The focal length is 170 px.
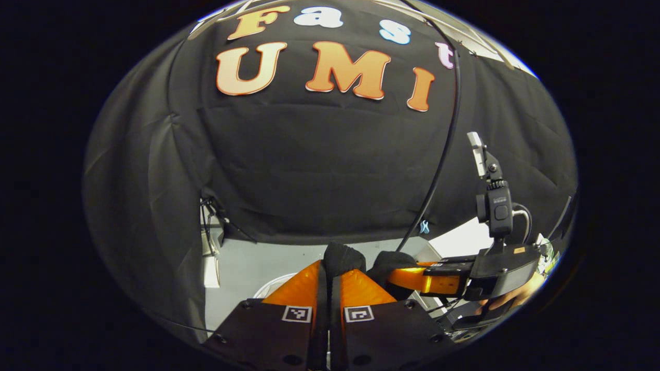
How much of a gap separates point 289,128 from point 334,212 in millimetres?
632

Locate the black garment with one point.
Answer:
(342, 257)

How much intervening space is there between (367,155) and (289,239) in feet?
2.982

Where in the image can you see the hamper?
(273,284)

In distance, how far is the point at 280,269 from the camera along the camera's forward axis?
110.1 cm

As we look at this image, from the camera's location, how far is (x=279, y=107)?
2.024 feet

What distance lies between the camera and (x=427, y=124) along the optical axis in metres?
0.727

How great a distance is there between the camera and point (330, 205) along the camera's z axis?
0.994m

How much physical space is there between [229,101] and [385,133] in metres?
0.760

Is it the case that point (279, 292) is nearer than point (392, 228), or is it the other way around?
point (279, 292)

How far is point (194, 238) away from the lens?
70.3 centimetres

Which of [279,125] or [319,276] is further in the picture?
[279,125]

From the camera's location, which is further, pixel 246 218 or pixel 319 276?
pixel 246 218

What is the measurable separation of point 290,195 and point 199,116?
0.715 m

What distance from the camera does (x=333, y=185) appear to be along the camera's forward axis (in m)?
0.895

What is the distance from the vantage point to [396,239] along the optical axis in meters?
1.380

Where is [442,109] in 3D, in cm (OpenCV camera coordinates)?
(64.1, -49.6, 68.4)

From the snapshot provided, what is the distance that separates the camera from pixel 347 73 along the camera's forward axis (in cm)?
53.2

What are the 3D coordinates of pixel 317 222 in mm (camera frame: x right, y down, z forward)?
(-82, 283, 1086)
